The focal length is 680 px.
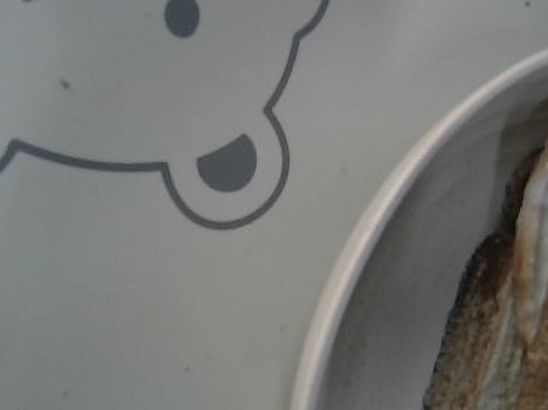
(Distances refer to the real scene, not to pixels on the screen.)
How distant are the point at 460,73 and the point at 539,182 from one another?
5.3cm

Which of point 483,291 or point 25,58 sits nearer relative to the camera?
point 25,58

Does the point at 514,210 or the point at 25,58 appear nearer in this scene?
the point at 25,58

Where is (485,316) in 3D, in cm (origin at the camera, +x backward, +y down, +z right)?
(-17.6, 2.8, 5.3)

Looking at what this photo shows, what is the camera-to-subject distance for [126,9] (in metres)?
0.165

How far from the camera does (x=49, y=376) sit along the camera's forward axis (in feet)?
0.535

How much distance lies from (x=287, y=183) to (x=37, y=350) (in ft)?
0.254

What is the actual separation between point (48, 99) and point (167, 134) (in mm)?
30

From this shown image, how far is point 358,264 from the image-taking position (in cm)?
16.8

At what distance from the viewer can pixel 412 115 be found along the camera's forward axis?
0.667 feet

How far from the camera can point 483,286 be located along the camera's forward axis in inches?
7.15

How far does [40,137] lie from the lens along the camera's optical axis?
0.158 m

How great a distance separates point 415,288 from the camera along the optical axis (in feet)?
0.611

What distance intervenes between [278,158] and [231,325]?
0.154ft

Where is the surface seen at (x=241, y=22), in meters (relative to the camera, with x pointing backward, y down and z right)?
(-0.178, -0.047, -0.008)

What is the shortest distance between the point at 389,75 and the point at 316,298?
0.219 ft

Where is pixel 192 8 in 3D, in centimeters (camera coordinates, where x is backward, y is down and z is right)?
(-17.2, -4.9, -2.0)

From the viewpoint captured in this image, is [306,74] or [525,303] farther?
[306,74]

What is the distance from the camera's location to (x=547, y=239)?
0.168 m

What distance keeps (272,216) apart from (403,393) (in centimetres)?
5.9

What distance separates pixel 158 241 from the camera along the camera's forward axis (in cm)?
17.3
